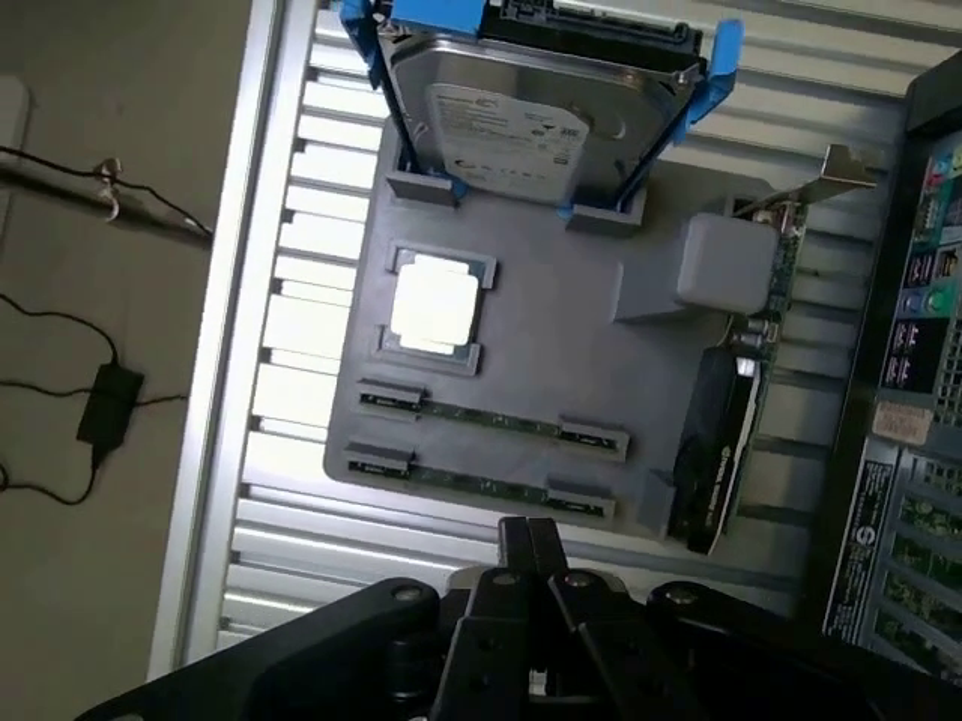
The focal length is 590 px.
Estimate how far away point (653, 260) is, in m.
0.258
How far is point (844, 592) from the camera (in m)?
0.318
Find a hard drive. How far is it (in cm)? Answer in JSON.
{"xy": [535, 101], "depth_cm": 20.1}
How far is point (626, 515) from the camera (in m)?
0.328
